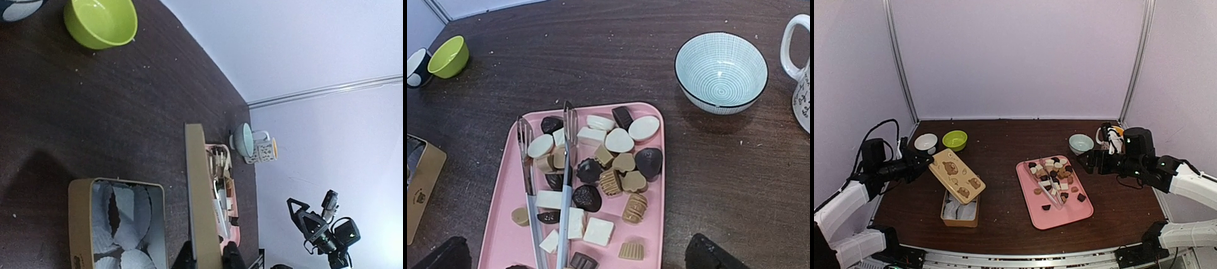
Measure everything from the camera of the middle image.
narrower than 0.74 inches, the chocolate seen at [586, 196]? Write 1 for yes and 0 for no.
0

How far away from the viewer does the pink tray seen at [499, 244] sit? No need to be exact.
I'd say 30 centimeters.

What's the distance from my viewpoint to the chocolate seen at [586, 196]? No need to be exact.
27 centimeters, roughly.

